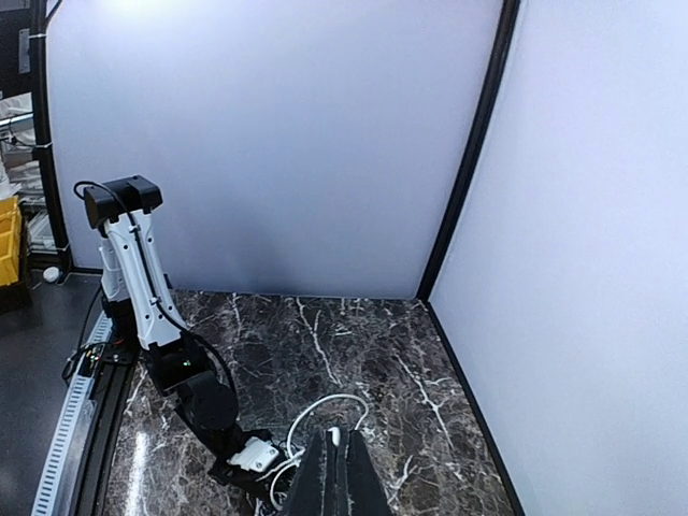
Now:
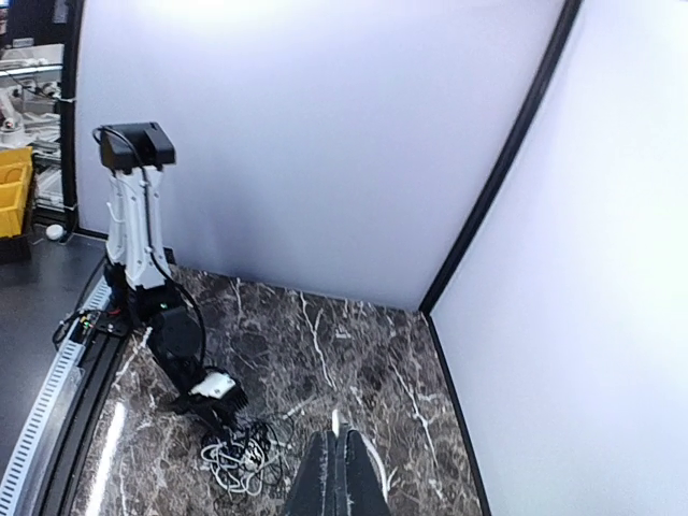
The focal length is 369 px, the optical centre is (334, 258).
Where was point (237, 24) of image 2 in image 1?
[193, 47]
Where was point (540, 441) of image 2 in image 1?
[550, 408]
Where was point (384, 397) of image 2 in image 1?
[391, 387]
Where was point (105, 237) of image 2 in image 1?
[100, 272]
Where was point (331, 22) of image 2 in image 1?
[283, 30]
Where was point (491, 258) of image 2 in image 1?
[477, 235]
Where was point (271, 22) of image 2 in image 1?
[225, 40]
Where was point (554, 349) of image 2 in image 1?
[550, 315]
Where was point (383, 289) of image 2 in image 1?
[377, 283]
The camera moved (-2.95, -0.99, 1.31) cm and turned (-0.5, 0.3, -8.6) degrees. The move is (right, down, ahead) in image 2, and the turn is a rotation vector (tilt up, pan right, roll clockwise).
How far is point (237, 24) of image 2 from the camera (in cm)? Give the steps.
Same point in image 1: (193, 47)
Lens distortion: too large to triangulate
Depth by eye ≈ 60.4 cm
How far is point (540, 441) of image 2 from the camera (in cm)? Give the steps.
Same point in image 1: (550, 408)
Lens distortion: too large to triangulate
Depth by eye ≈ 52.1 cm
